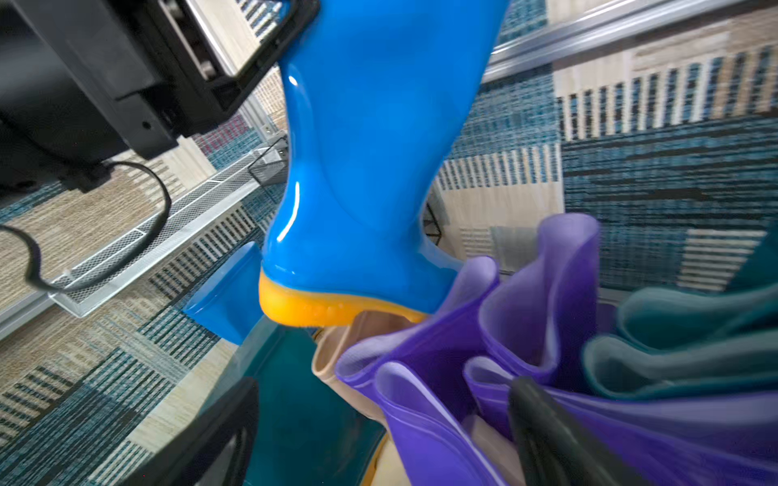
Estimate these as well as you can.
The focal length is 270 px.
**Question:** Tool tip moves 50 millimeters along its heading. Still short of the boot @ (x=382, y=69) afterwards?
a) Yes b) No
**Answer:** a) Yes

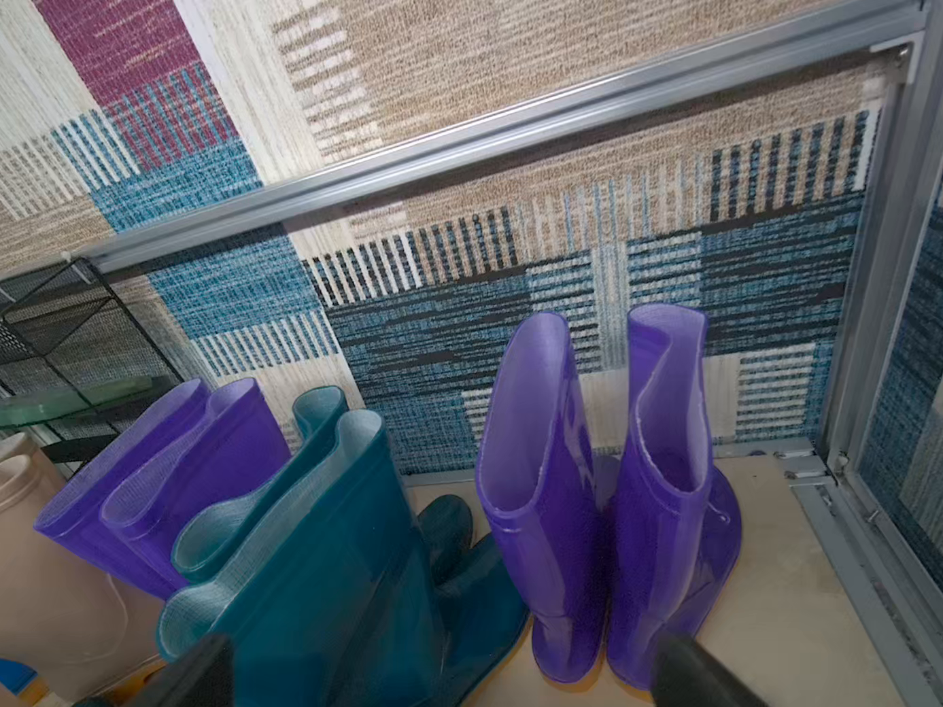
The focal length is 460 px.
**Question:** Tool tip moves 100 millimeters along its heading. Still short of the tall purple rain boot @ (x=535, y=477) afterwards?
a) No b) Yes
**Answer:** b) Yes

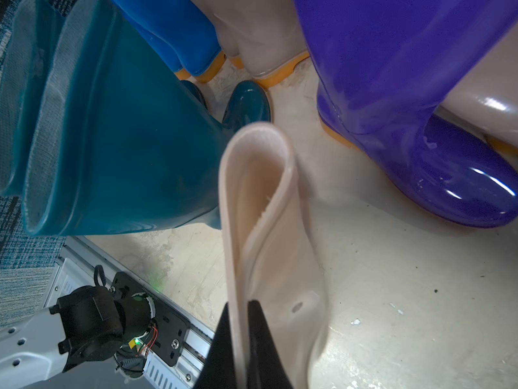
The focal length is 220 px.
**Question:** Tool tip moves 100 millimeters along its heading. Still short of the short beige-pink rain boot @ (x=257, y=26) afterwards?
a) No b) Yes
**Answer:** b) Yes

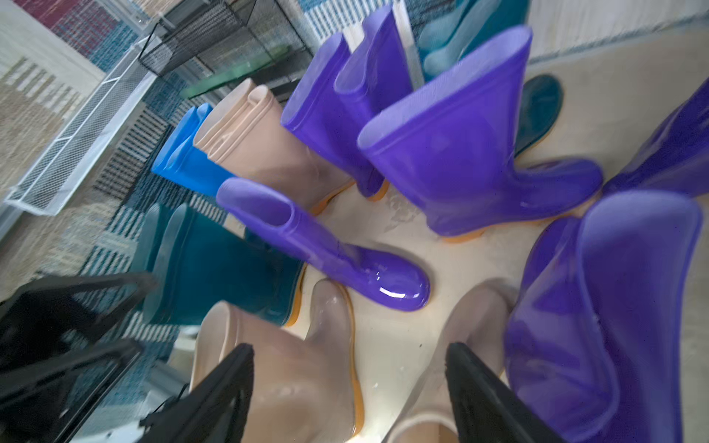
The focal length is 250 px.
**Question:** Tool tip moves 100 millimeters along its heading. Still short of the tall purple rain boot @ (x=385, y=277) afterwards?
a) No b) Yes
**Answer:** b) Yes

